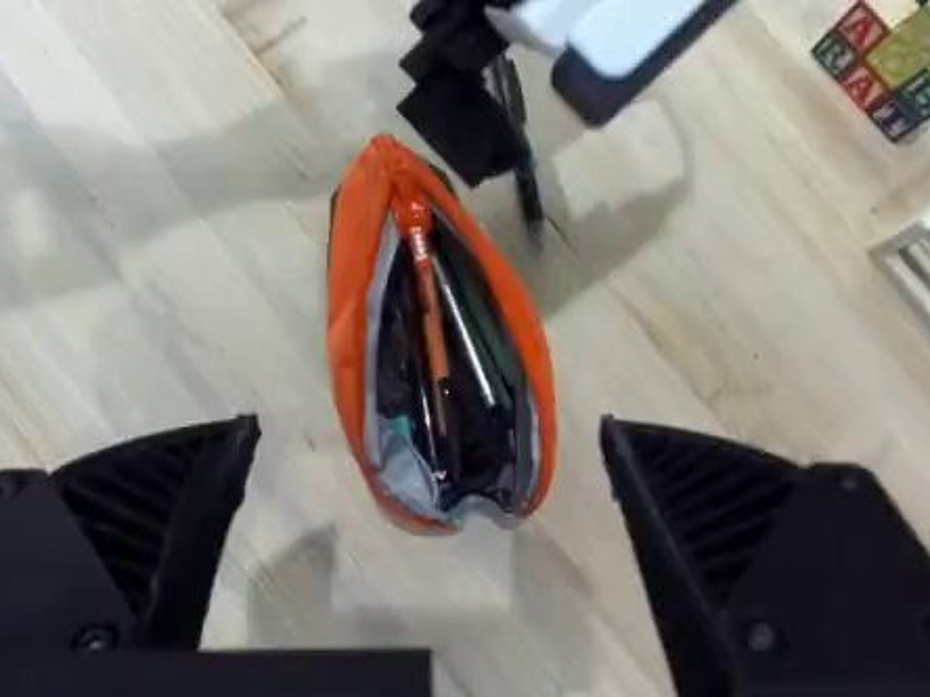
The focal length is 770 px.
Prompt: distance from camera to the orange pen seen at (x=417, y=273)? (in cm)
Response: 41 centimetres

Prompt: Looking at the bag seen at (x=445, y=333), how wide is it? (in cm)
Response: 11 centimetres

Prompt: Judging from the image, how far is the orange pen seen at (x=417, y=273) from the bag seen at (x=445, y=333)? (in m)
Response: 0.05 metres

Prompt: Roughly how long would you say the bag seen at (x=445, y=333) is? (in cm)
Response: 20 centimetres

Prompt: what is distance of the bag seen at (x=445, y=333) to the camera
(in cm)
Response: 44 centimetres

